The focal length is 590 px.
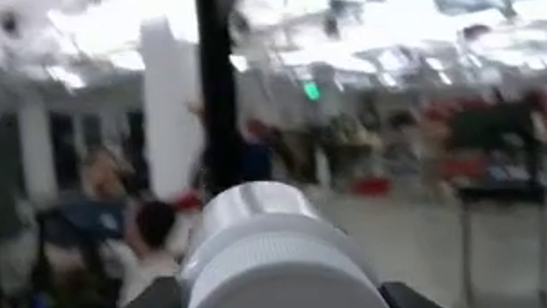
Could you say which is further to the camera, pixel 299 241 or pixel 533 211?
pixel 533 211

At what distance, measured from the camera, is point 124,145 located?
3.935 m

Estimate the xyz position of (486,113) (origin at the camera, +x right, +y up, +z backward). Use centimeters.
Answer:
(155.5, 28.8, -445.8)

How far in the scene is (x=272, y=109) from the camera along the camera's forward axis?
4816mm

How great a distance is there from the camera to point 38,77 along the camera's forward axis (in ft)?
13.102

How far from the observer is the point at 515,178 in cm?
449.0

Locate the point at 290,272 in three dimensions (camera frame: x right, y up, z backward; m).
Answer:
(0.002, -0.018, -0.088)

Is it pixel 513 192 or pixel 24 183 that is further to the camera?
pixel 513 192

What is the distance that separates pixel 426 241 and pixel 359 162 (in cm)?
81.9

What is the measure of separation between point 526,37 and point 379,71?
1056 millimetres

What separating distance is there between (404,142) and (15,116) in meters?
2.915

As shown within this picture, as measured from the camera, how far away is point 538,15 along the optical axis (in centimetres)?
440.6

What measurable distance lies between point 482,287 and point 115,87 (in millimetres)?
2878

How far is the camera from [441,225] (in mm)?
4754

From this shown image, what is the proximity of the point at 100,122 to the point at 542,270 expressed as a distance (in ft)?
10.596

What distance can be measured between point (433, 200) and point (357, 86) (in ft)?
3.555

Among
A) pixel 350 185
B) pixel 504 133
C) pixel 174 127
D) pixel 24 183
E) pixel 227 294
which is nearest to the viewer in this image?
pixel 227 294

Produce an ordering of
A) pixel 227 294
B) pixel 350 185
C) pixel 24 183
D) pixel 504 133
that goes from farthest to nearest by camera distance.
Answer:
pixel 350 185, pixel 504 133, pixel 24 183, pixel 227 294

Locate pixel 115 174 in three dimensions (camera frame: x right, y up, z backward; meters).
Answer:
(-0.970, -0.130, -3.530)

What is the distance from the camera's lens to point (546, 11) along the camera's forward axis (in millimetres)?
4389

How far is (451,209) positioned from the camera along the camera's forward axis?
4723 millimetres

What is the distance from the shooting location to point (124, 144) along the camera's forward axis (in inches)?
155.24

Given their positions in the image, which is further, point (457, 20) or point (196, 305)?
point (457, 20)
